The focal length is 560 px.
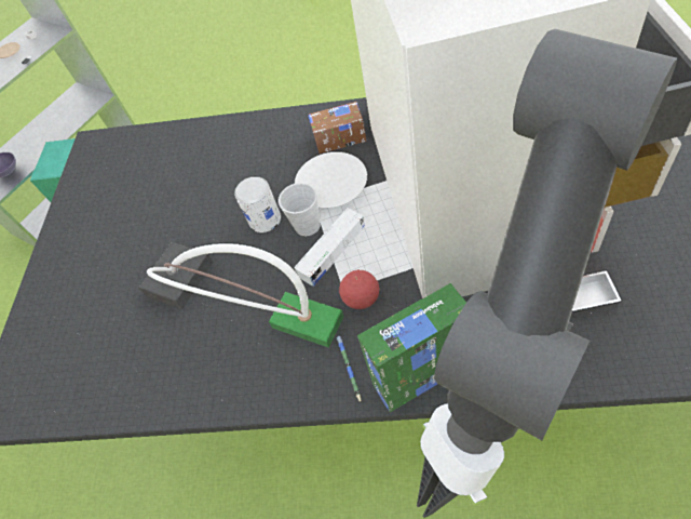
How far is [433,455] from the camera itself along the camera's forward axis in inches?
22.78

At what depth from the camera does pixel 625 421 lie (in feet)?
5.352

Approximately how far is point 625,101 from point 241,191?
0.876m

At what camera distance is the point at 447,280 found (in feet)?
3.386

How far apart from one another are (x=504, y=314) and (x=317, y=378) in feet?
2.054

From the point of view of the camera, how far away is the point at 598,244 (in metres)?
1.064

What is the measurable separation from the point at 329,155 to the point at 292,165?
0.322ft

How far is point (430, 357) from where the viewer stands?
89.2 centimetres

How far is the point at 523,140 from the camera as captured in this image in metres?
0.762

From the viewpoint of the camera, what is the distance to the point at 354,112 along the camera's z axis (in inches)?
52.35

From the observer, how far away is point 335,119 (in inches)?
52.26

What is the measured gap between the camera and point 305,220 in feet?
3.865

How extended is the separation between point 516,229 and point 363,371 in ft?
2.016

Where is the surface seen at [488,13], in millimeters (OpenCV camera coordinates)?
(162, -278, 625)

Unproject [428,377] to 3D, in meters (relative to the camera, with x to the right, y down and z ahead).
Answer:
(0.143, 0.204, 0.955)

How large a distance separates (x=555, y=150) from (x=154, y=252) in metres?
1.019

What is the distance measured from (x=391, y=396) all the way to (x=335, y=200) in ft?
1.652

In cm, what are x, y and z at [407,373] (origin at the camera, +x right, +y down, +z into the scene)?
(10.0, 18.4, 89.5)
